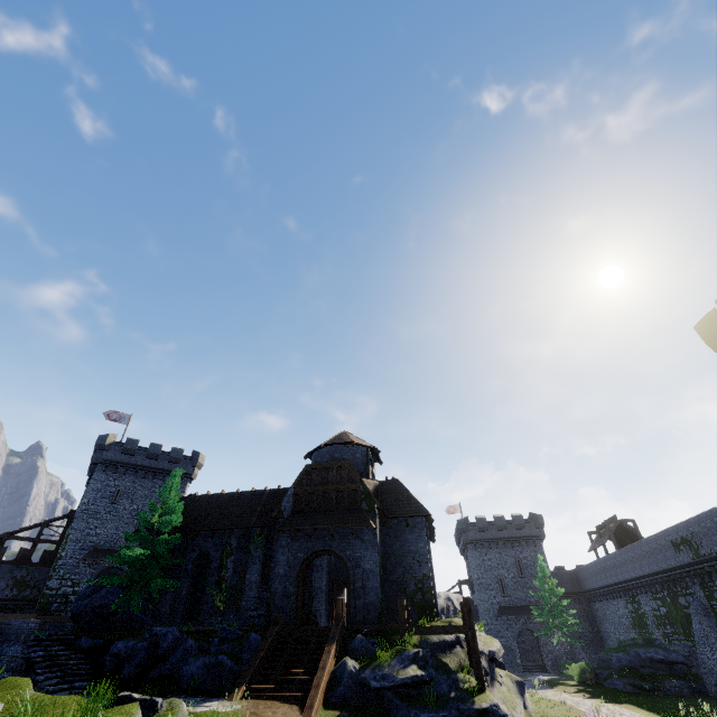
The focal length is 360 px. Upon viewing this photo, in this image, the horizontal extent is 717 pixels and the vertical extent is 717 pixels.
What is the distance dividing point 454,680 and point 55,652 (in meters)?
17.5

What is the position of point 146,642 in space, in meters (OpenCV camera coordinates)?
(-9.77, 13.07, 16.50)

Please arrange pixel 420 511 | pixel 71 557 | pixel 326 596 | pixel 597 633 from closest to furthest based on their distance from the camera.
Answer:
1. pixel 420 511
2. pixel 326 596
3. pixel 71 557
4. pixel 597 633

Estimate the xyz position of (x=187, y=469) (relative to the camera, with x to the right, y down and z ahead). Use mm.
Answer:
(-21177, 13817, 44438)

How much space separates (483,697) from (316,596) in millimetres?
15858

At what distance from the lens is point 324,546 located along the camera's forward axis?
21.1 m

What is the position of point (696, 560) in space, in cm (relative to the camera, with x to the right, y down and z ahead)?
(2464, 1475, 2616)

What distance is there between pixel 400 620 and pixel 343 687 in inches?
157

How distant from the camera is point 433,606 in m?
21.1

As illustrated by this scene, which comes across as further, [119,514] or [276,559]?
[119,514]

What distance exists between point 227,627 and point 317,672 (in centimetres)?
537

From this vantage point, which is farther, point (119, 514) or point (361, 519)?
point (119, 514)

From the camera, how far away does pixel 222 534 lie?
1015 inches

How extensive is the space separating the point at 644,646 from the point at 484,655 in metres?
20.8

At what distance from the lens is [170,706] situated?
10305mm

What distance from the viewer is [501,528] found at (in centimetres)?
5059

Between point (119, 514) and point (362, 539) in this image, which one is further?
point (119, 514)

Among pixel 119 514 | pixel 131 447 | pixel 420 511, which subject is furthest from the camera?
pixel 131 447

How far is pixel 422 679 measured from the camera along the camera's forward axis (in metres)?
13.9

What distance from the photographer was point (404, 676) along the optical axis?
536 inches

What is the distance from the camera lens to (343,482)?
23500mm

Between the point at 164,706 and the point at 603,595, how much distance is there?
5056 centimetres

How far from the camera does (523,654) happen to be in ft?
160
